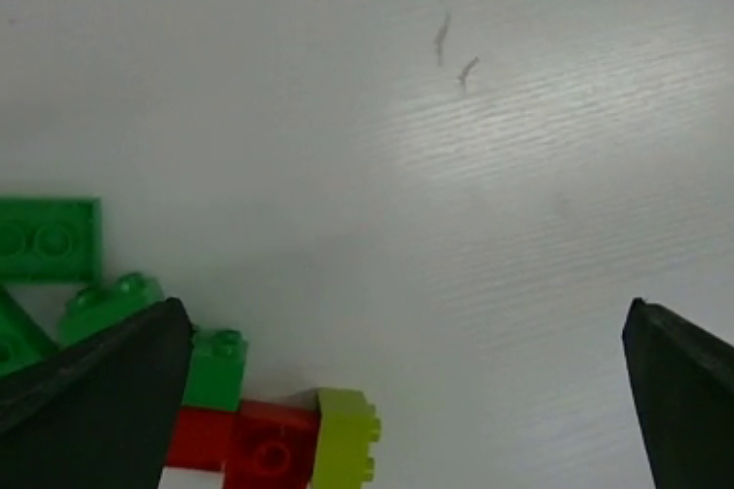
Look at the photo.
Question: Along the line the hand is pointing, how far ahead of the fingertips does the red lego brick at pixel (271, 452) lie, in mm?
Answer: Looks like 41 mm.

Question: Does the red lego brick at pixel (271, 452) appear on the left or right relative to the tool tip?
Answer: Left, judging by the image.

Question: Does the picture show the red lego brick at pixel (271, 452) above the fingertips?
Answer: No.

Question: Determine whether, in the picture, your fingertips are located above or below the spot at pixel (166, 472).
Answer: In the picture, the fingertips are above the spot at pixel (166, 472).

